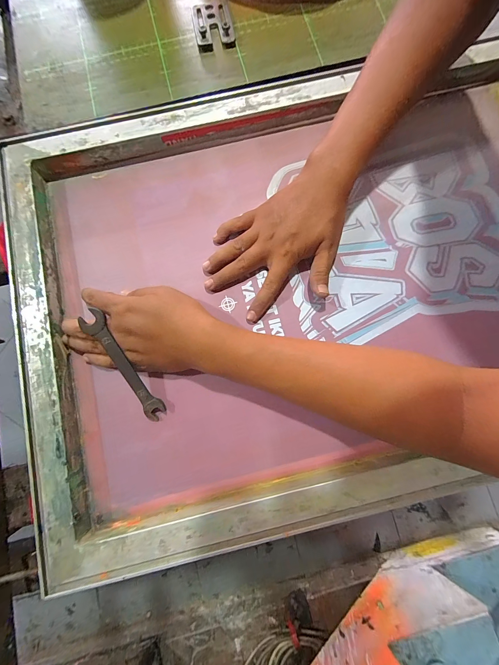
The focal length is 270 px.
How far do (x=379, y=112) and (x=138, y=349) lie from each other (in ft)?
1.046

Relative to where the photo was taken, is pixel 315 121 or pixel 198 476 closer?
pixel 198 476

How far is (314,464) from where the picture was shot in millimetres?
275

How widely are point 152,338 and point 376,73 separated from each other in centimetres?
32.1

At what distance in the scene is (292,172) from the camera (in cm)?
32.9

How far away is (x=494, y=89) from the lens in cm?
34.5

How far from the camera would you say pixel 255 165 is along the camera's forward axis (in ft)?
1.107

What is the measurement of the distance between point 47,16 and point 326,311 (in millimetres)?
565

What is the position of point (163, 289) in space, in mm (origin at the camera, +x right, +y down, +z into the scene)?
(-86, -43, 274)

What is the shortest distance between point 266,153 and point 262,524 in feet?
1.320

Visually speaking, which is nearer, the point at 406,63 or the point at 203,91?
the point at 406,63

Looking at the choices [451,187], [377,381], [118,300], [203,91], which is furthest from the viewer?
[203,91]

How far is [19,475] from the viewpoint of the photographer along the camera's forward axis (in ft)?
0.971

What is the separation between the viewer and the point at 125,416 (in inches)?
11.33

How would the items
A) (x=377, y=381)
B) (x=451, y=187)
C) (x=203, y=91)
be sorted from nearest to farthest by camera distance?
(x=377, y=381)
(x=451, y=187)
(x=203, y=91)

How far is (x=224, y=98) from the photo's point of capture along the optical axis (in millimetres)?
321

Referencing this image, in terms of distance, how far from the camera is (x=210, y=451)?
279 mm

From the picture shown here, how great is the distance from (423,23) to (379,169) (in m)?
0.116

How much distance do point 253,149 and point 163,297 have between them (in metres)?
0.226

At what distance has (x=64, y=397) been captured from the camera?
10.67 inches

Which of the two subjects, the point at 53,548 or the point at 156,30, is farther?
the point at 156,30

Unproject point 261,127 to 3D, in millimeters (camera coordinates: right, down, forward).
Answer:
(15, -252, 337)

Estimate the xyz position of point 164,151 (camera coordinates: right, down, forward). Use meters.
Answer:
(-0.104, -0.221, 0.335)
